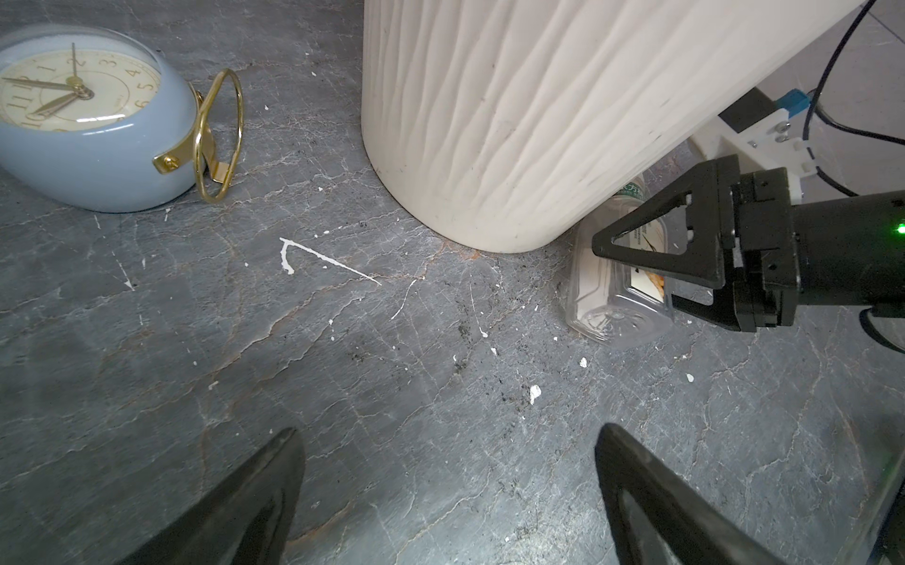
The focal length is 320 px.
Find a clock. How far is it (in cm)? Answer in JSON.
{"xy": [105, 130], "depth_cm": 14.6}
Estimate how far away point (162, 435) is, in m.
0.148
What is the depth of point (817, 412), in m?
0.314
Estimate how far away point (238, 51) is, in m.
0.259
